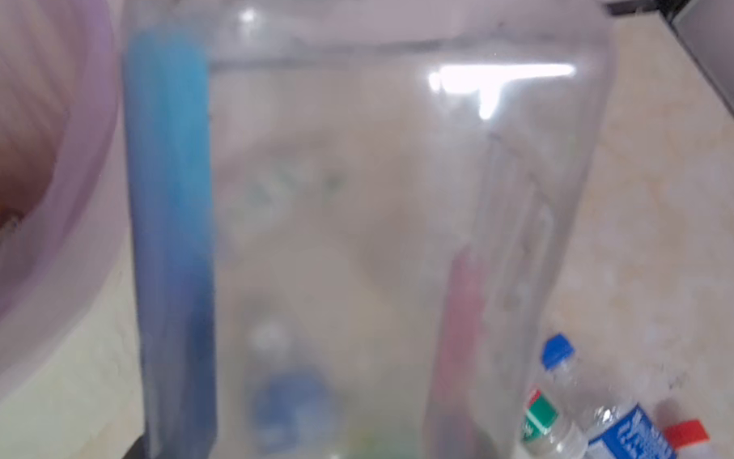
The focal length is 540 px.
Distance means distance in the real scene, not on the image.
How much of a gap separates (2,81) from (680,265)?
65.1 cm

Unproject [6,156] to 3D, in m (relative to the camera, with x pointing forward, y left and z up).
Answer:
(0.401, 0.289, 0.055)

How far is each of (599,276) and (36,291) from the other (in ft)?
1.765

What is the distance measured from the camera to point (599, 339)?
1.853 feet

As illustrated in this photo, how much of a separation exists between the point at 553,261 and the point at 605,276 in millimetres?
575

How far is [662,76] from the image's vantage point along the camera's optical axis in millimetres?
730

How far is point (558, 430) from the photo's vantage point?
0.474 m

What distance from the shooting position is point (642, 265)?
0.608 m

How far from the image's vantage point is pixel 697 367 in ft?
1.892

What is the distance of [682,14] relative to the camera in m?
0.821

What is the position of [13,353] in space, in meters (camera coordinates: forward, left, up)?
(0.190, 0.128, -0.041)

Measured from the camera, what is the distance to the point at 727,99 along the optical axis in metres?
0.801

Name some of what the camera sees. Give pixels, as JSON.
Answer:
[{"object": "lilac bag", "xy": [66, 43]}]

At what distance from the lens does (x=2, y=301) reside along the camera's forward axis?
0.556 ft
